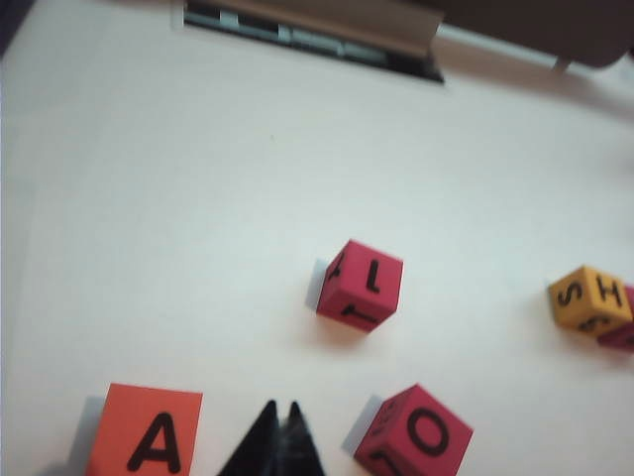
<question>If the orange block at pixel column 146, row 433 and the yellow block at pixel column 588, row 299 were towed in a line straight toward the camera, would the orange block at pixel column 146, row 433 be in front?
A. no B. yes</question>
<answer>B</answer>
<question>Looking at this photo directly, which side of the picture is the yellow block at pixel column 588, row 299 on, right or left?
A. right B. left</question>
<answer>A</answer>
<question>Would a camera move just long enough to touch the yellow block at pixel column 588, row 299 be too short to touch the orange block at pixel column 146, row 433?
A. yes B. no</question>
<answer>B</answer>
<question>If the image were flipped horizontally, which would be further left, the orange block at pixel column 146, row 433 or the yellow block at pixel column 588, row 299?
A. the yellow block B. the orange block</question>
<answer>A</answer>
